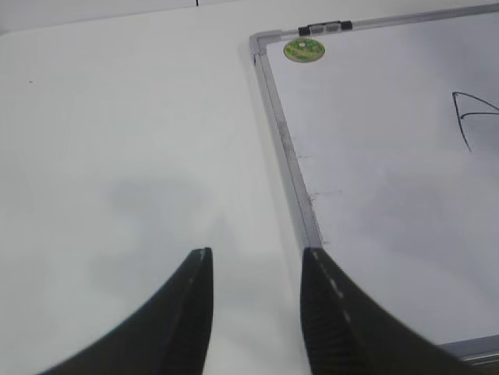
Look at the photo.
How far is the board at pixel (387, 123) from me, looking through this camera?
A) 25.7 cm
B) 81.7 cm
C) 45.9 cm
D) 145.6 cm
C
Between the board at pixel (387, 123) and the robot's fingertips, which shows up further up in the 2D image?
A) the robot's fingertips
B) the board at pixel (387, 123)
B
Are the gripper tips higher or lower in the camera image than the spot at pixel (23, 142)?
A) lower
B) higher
A
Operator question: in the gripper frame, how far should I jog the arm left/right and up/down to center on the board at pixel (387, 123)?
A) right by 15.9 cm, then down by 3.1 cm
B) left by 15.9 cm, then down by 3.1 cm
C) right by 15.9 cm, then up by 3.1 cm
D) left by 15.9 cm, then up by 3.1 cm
A
